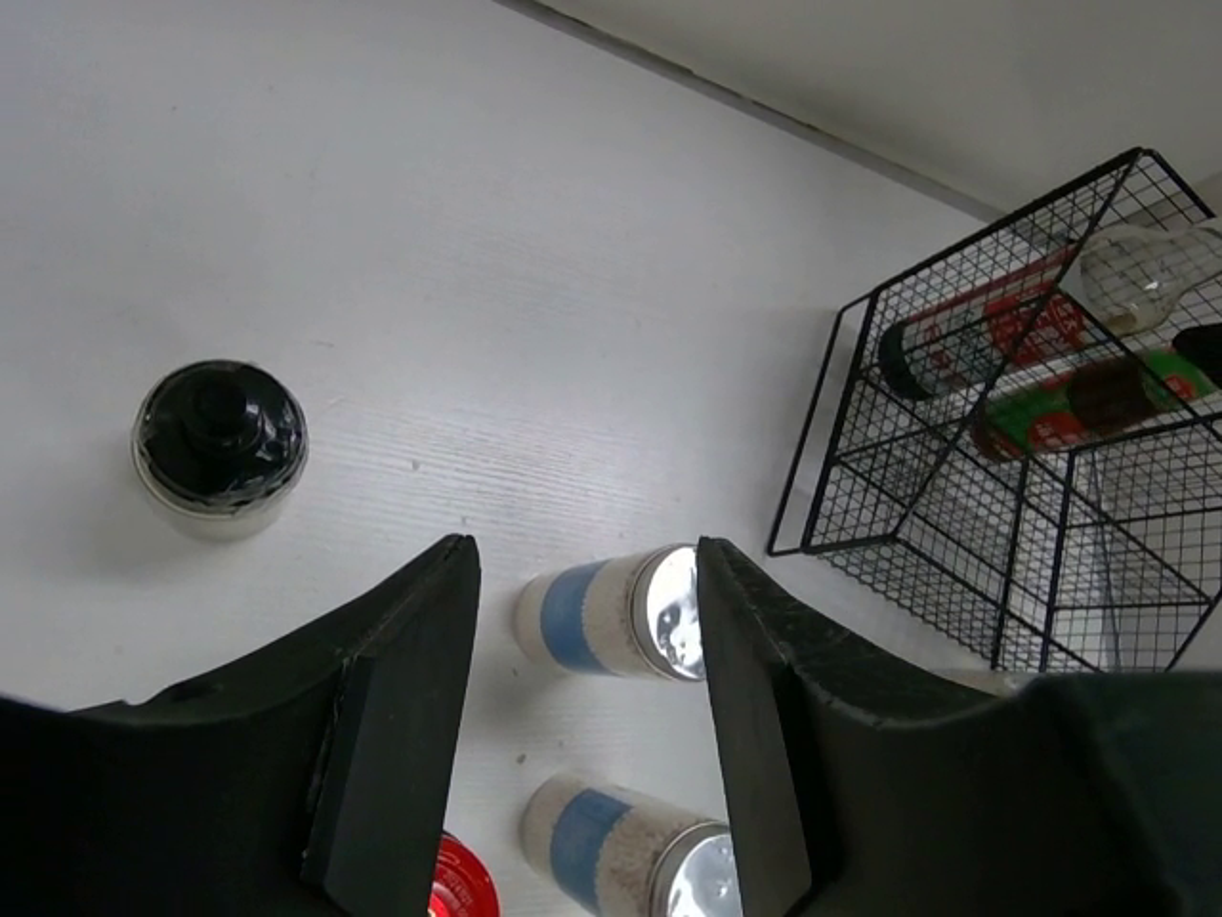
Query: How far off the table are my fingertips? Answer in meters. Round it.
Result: 0.28 m
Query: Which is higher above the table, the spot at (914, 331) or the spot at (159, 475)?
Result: the spot at (159, 475)
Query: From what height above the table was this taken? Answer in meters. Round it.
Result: 0.41 m
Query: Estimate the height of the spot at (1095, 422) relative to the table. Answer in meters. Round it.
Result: 0.14 m
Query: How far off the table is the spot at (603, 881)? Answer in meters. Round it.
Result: 0.10 m
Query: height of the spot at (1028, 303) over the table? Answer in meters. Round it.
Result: 0.16 m
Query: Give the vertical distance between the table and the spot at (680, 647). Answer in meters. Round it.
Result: 0.15 m
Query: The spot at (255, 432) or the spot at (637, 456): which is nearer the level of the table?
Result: the spot at (637, 456)
